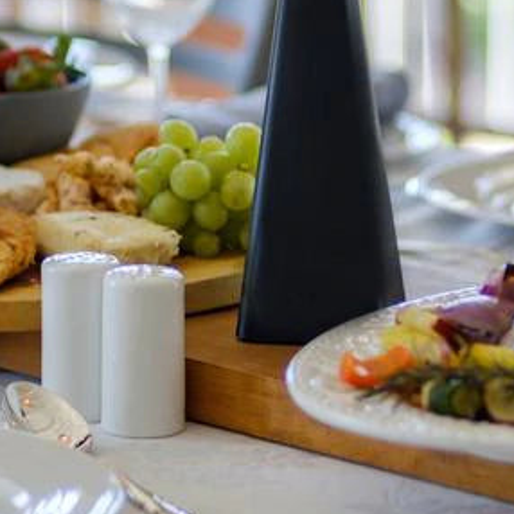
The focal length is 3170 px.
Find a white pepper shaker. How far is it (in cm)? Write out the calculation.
Position in the image: (144, 351)
Edge pixels: (142, 435), (144, 265)
Apparent size = sqrt((144 - 142)^2 + (435 - 265)^2) = 170 px
Physical size ≈ 8.1 cm
Depth = focal length * physical size / apparent size = 3170 * 8.1 / 170 = 151.0 cm
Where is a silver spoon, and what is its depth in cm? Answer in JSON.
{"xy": [78, 435], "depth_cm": 149.2}
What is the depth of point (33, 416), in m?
1.515
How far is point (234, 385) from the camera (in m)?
1.525
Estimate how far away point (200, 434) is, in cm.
152.5
